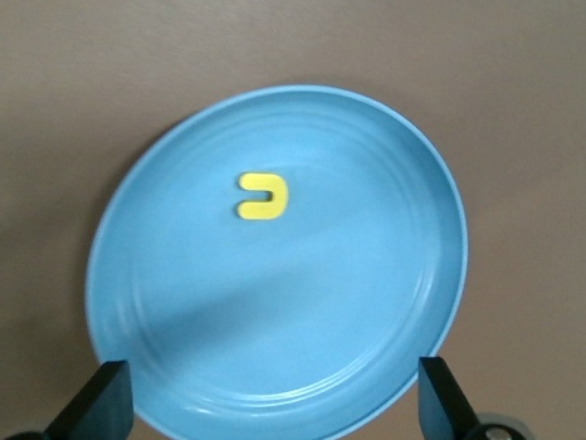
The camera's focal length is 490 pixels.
Fingertips: closer than 6in to the blue plate @ x=270, y=321? (yes/no)
=> Yes
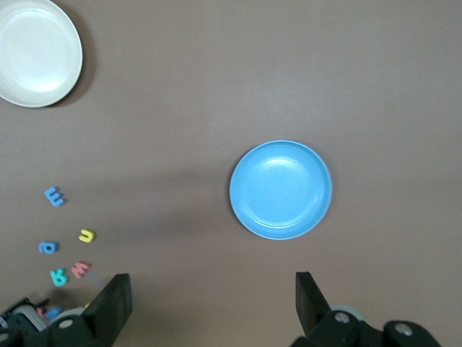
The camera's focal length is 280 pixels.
Fingertips: closer than 30in to the blue plate @ x=281, y=182? (yes/no)
=> Yes
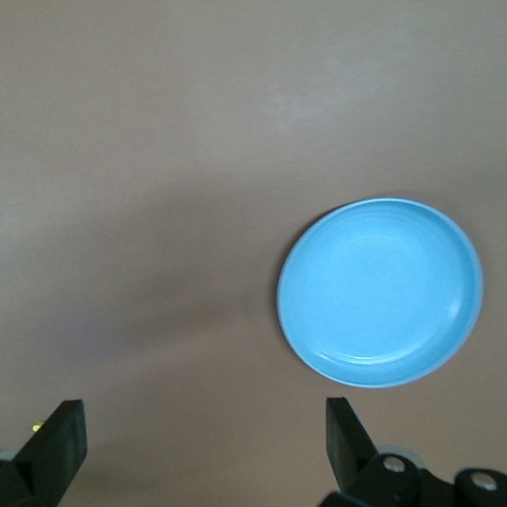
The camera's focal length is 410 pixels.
Fingertips: closer than 6in to the blue plate @ x=380, y=284? (yes/no)
=> No
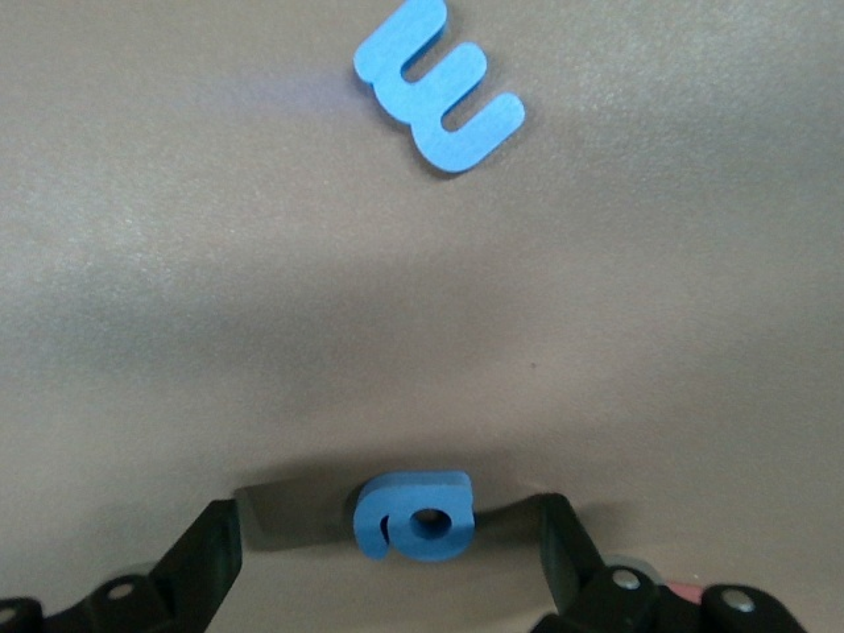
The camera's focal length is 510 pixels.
Fingertips: closer than 2.6in to the small blue letter @ x=420, y=104? (yes/no)
=> No
